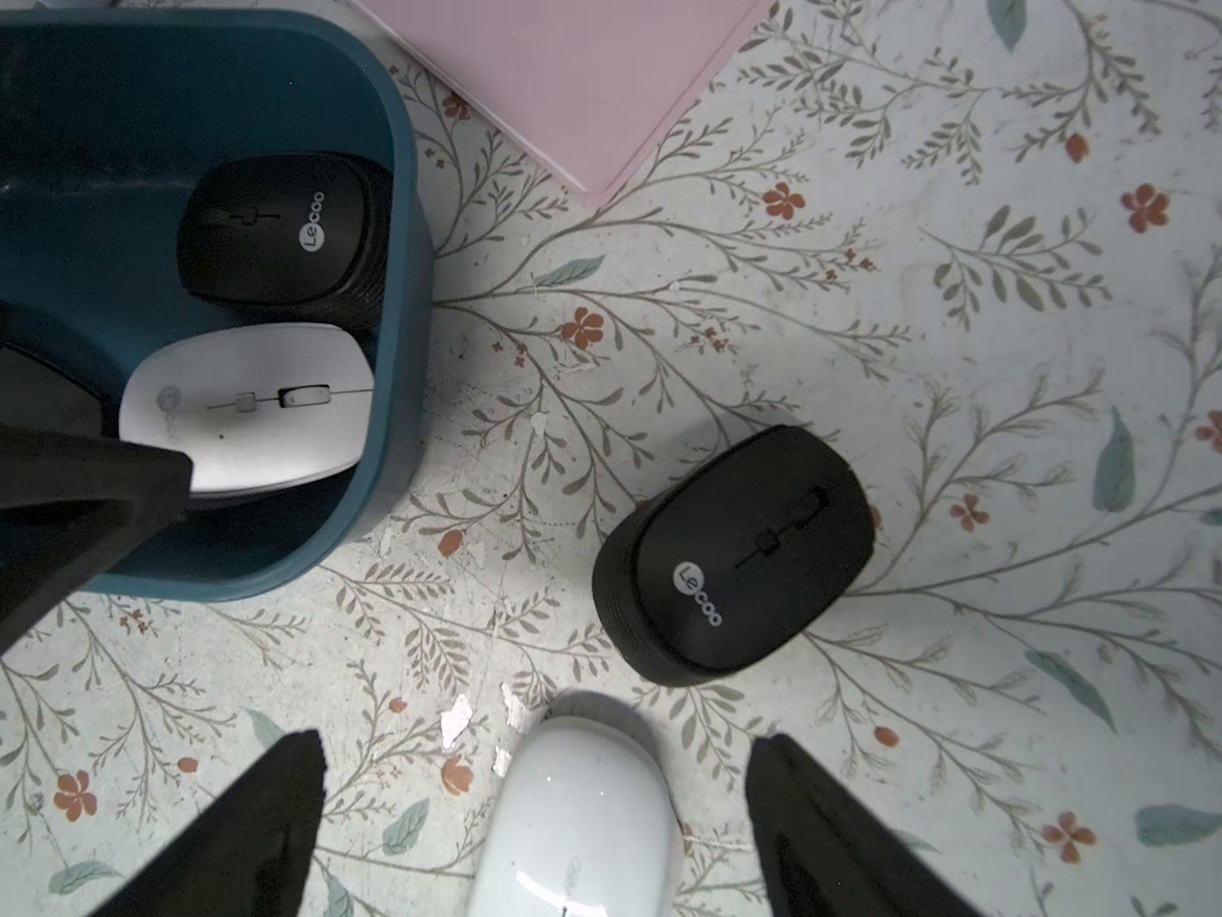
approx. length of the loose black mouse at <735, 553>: 0.098 m
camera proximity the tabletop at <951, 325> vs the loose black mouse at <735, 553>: the loose black mouse
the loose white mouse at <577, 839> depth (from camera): 0.166 m
